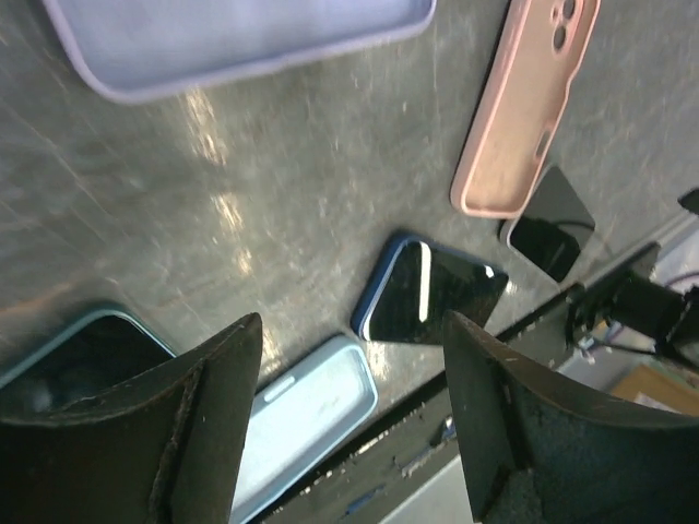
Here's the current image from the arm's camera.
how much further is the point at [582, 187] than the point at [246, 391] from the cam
25.3 centimetres

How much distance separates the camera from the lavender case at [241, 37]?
16.0 centimetres

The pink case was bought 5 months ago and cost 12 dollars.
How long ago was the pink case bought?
The pink case was bought 5 months ago.

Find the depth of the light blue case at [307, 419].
27.1 centimetres

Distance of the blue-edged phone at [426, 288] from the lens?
27.9 centimetres

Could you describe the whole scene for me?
A grey, slightly shiny surface holds several phone-shaped items, including lavender, pink and light blue cases and a dark, glossy one with a blue edge. Two dark gripper fingers reach in from the bottom of the view. Beyond the edge of the surface on the right there is a cluttered area with some black equipment and a brown box.

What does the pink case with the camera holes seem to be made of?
Silicone or soft plastic

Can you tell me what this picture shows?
It shows a gripper's two dark fingers above a grey surface scattered with phone-like objects and cases in several colours.

